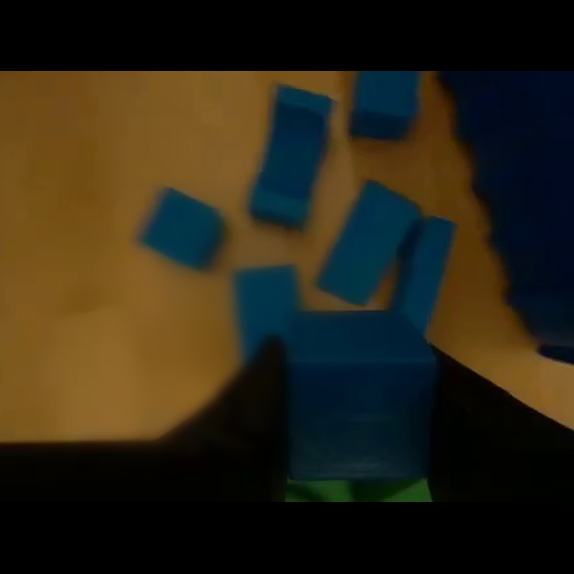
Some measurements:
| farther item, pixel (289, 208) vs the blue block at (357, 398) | Pixel (289, 208). |
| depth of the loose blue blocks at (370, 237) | 20.6 cm. |
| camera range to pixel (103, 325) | 22.0 cm. |
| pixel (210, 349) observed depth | 22.2 cm. |
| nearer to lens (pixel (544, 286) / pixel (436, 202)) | Pixel (544, 286). |
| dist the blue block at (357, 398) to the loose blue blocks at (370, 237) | 13.5 cm. |
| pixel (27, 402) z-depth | 21.9 cm. |
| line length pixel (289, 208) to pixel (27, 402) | 16.5 cm. |
